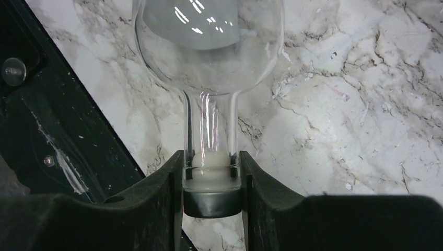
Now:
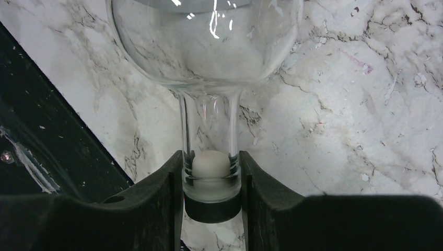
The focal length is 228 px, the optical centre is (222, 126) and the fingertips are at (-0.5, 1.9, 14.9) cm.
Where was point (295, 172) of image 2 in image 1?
[290, 180]
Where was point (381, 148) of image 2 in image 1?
[359, 161]
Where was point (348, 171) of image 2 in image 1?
[334, 180]
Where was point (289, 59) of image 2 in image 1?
[284, 88]
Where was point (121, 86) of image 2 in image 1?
[151, 105]
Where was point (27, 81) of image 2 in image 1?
[75, 99]
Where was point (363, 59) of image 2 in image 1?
[341, 90]
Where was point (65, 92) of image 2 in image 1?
[104, 109]
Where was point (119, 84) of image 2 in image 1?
[149, 104]
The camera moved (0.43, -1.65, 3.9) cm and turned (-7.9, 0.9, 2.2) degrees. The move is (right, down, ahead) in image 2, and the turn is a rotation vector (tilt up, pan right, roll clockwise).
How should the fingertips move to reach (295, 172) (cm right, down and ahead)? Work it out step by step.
Match in image 1: (290, 180)
Lens distortion: small
Corrected for the turn = (290, 180) rotated by (7.9, -0.9, -2.2) degrees = (286, 145)
Disparity in y = 145 − 172 = -27 px
Pixels from centre = 145 − 126 = 19 px
Depth = (focal length × move down − pixels from centre × move ahead) / disparity = (228 × (-1.65) − 19 × 3.9) / (-27) = (-376.2 − 74.1) / (-27) = -450.3 / (-27) = 16.7 cm
Right of the camera = (x − centre x) × depth / focal length = (295 − 222) × 16.7 / 228 = 5.3 cm
Down from the camera = (y − centre y) × depth / focal length = (172 − 126) × 16.7 / 228 = 3.4 cm
Offset = (right, down, depth) − fingertips = (5.3, 3.4, 16.7) − (-0.5, 1.9, 14.9) = (5.8, 1.5, 1.8) cm
Would the fingertips close on that exact spot? no
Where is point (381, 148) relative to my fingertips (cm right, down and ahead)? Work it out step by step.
Match in image 1: (359, 161)
Lens distortion: small
Corrected for the turn = (359, 161) rotated by (7.9, -0.9, -2.2) degrees = (353, 124)
Disparity in x = 353 − 381 = -28 px
Pixels from centre = 353 − 222 = 131 px
Depth = (focal length × move right − pixels from centre × move ahead) / disparity = (228 × 0.43 − 131 × 3.9) / (-28) = (98.04 − 510.9) / (-28) = -412.86 / (-28) = 14.7 cm
Right of the camera = (x − centre x) × depth / focal length = (381 − 222) × 14.7 / 228 = 10.3 cm
Down from the camera = (y − centre y) × depth / focal length = (148 − 126) × 14.7 / 228 = 1.4 cm
Offset = (right, down, depth) − fingertips = (10.3, 1.4, 14.7) − (-0.5, 1.9, 14.9) = (10.8, -0.5, -0.2) cm
Would the fingertips close on that exact spot? no
